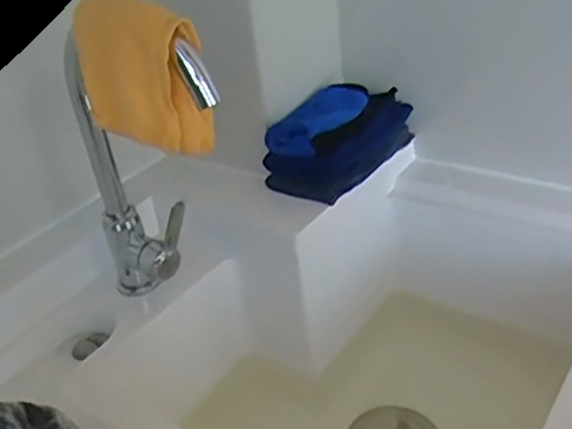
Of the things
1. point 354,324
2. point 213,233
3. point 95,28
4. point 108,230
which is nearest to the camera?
point 95,28

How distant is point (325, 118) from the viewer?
0.78 metres

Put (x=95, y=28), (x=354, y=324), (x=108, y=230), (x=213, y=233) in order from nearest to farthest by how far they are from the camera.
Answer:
(x=95, y=28)
(x=108, y=230)
(x=213, y=233)
(x=354, y=324)

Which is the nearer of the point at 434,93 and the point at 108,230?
the point at 108,230

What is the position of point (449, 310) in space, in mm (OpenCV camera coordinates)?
(215, 125, 880)

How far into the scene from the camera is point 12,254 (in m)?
0.75

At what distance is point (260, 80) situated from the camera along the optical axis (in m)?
0.77

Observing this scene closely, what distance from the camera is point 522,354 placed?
84.8 centimetres

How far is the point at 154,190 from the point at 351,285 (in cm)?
33.2

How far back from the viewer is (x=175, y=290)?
80.5 cm

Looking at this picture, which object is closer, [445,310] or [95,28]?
[95,28]

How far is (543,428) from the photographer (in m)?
0.86

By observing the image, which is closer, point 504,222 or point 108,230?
point 108,230

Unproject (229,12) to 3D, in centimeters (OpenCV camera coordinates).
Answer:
(-6.2, -22.0, 74.5)

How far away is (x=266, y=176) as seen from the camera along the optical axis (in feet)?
2.68

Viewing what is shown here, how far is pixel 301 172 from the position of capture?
78.7cm

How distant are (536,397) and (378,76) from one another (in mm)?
465

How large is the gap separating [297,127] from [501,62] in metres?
0.24

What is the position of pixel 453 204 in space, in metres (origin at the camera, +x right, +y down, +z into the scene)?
(0.211, -0.013, 0.853)

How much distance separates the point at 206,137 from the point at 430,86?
1.252 ft

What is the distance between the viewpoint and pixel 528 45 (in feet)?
2.28

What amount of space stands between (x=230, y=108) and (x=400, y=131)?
0.746ft

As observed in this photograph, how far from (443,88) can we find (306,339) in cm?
35.4
